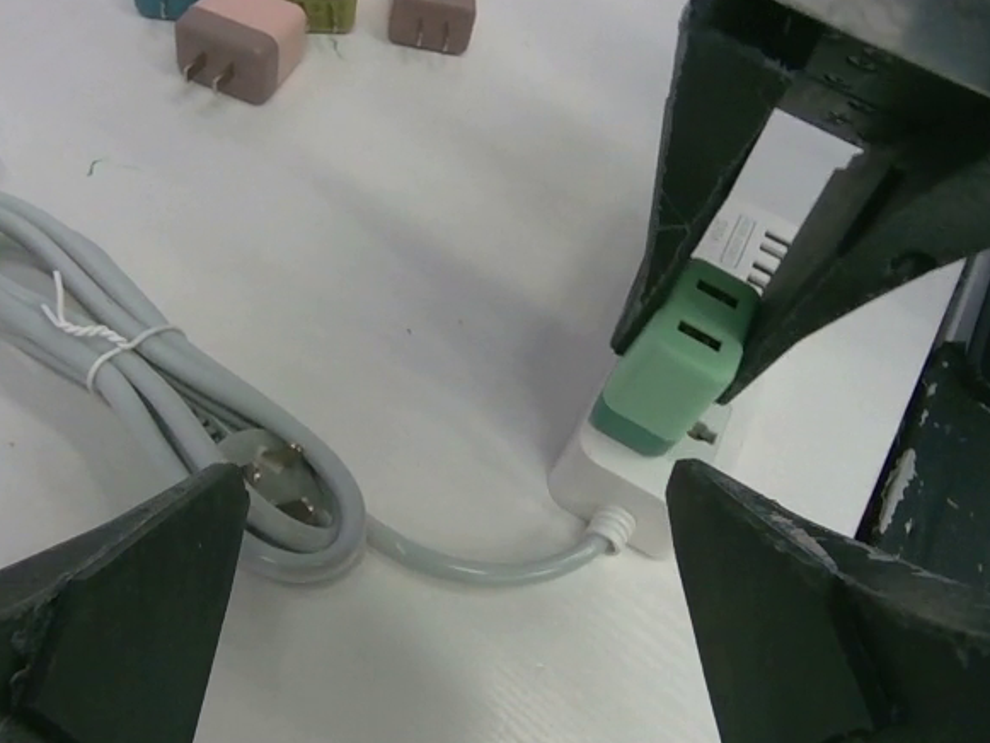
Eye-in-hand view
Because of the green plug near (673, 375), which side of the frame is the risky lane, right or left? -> Right.
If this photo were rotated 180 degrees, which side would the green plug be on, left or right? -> Left.
